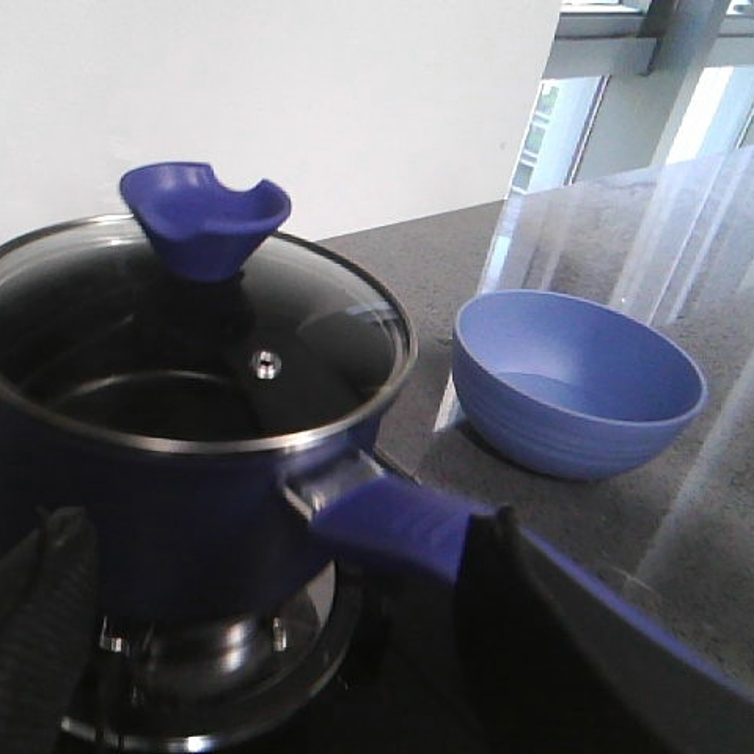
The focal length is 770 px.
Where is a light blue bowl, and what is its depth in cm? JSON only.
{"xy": [574, 388], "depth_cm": 51.0}
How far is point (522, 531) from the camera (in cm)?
9.8
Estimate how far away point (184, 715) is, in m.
0.29
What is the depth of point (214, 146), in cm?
57.7
